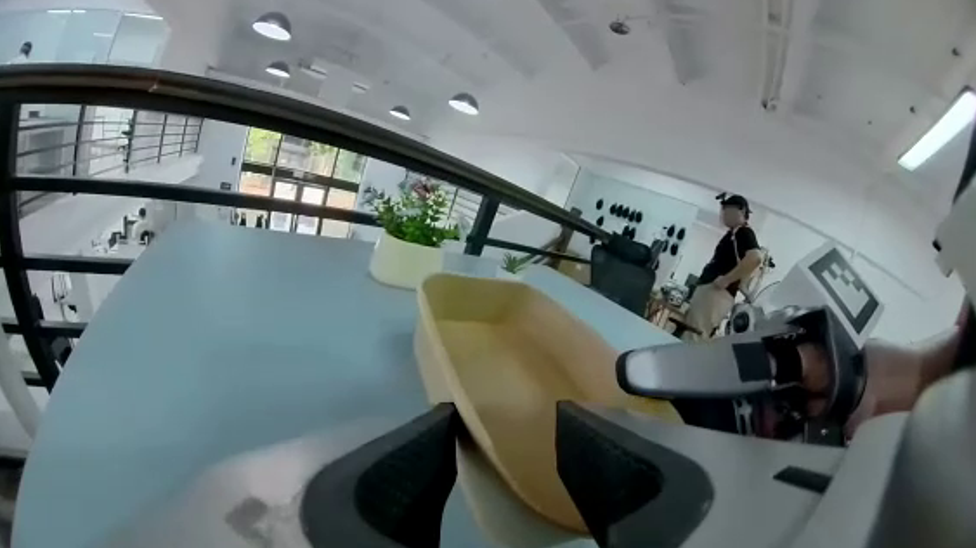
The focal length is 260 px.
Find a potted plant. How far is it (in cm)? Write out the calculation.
Location: (413, 217)
Opposite edges: (383, 235), (457, 229)
Size in pixels = √((457 - 383)² + (235 - 229)²) = 74 px
Physical size ≈ 12.0 cm
Distance = focal length × physical size / size in pixels = 260 × 12.0 / 74 = 42.2 cm
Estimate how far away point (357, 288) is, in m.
0.36
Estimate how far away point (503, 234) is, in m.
3.40
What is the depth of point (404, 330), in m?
0.31
